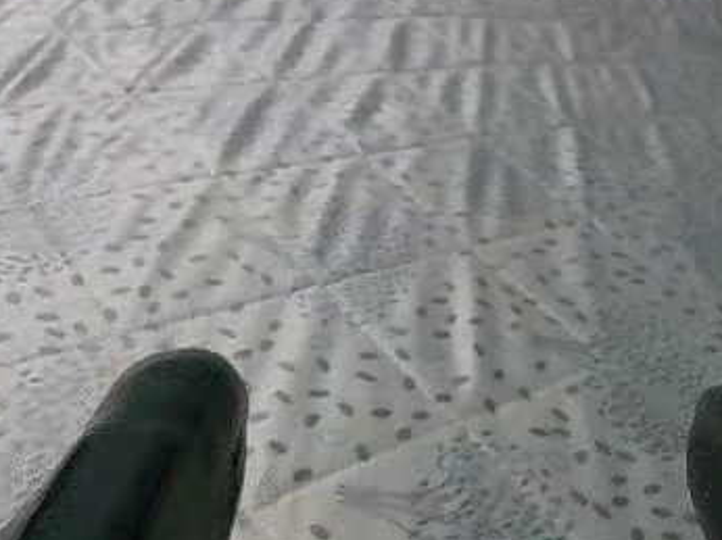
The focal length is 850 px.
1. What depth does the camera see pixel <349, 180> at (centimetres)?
Around 47.0 cm.
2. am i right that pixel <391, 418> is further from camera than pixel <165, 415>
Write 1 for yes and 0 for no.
1
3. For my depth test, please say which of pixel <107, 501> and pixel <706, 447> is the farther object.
Probably pixel <706, 447>.
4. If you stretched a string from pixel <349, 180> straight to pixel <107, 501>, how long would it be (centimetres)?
That's roughly 40.8 cm.
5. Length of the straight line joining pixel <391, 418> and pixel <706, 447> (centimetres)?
Approximately 23.8 cm.
